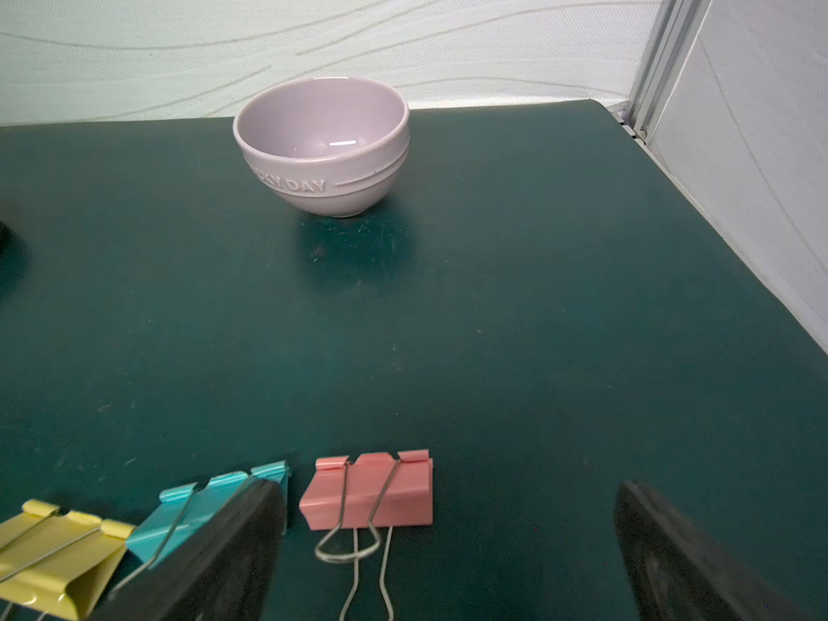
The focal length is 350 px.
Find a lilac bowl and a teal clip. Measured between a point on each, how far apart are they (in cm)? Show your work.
Lilac bowl: at (324, 144), depth ≈ 29.8 cm
Teal clip: at (189, 512), depth ≈ 14.6 cm
Offset in the image plane ≈ 20.9 cm
Depth offset = 29.8 - 14.6 = 15.2 cm
Straight-line distance = √(offset in the image plane² + depth offset²) = √(20.9² + 15.2²) = 25.8 cm
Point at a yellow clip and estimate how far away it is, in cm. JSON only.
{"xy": [37, 554], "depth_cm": 13.5}
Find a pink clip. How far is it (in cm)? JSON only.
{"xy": [366, 498], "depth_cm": 14.7}
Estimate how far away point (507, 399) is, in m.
0.195
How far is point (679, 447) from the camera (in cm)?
18.2
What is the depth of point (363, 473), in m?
0.156
